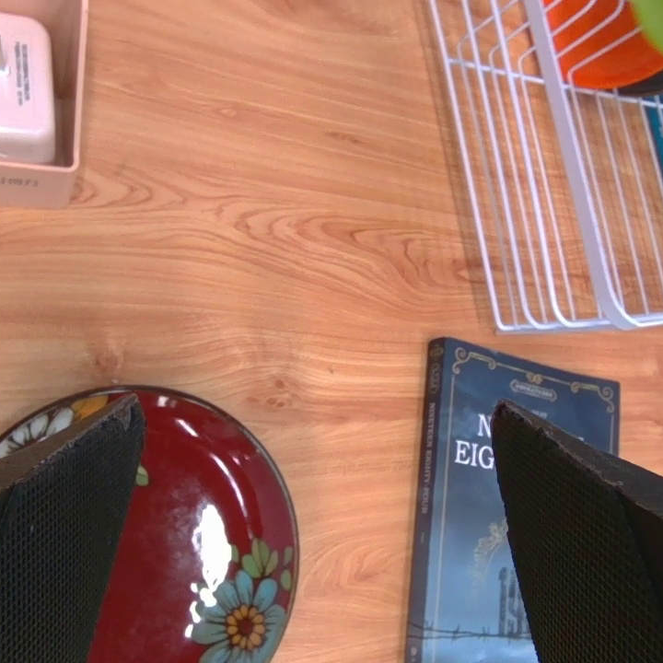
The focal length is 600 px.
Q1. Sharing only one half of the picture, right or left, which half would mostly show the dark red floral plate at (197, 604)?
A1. left

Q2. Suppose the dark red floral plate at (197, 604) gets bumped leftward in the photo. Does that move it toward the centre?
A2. no

